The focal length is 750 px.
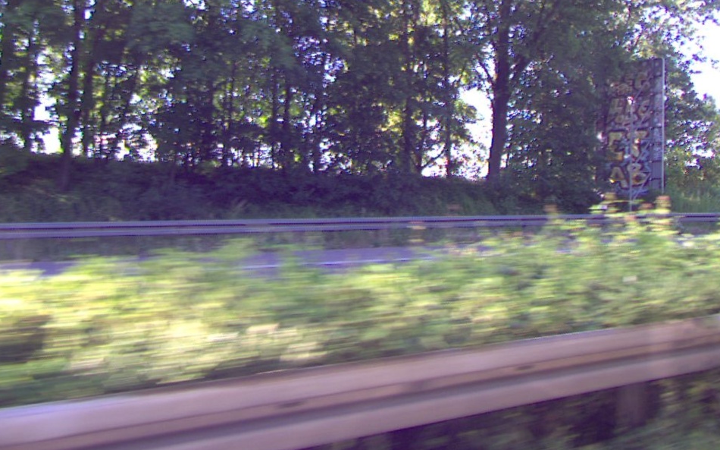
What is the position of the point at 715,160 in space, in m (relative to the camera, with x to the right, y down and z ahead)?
(26.72, -4.86, 60.93)

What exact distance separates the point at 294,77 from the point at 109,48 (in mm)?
5780

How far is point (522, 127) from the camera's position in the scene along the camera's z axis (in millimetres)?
28674

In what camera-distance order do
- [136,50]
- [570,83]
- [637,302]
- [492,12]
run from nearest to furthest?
[637,302], [136,50], [492,12], [570,83]

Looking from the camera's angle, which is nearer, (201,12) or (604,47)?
(201,12)

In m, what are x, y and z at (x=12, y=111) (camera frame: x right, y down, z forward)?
(-8.67, -2.69, 17.58)

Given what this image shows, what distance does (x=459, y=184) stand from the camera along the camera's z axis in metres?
29.2

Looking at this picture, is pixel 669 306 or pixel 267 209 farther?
pixel 267 209

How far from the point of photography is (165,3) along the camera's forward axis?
16.1 meters

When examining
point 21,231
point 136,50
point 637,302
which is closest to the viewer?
point 637,302

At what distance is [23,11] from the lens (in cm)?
1495

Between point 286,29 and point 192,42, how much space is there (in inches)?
129

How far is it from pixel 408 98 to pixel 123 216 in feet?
32.7

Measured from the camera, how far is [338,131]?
956 inches

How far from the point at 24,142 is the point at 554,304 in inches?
821

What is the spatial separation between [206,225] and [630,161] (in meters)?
20.5

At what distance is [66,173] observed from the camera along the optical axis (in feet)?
65.1

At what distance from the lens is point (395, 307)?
128 inches

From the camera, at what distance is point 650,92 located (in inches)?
1227

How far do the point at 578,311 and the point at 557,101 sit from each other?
88.8 feet

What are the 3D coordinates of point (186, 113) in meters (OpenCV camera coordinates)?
(-4.81, -2.96, 20.07)

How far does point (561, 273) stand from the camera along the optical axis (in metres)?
4.24
